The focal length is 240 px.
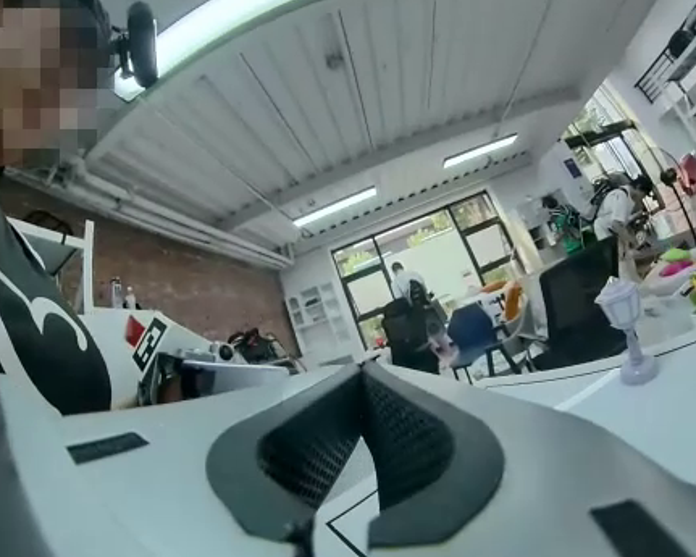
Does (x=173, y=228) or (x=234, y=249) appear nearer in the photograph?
(x=173, y=228)

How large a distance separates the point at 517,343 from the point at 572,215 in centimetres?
274.4

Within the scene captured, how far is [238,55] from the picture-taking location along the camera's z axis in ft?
3.834

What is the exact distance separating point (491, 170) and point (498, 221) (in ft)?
3.402

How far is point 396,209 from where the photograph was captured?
4433 mm

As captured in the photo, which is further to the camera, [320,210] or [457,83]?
[320,210]

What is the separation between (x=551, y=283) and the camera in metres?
0.865

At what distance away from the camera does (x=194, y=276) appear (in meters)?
2.669

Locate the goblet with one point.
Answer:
(630,323)

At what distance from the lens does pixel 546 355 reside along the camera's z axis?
1117 millimetres

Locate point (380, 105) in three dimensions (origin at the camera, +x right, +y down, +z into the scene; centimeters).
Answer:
(30.8, -170.1, 203.4)

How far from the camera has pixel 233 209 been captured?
298.7 cm

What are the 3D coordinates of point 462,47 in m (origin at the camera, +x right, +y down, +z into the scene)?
(1.011, -2.028, 1.459)

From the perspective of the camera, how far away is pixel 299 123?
1997 millimetres

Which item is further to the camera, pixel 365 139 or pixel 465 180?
pixel 465 180

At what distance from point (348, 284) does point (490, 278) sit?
2.712 m

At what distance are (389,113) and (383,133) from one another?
0.982ft

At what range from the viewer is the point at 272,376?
7.22 inches
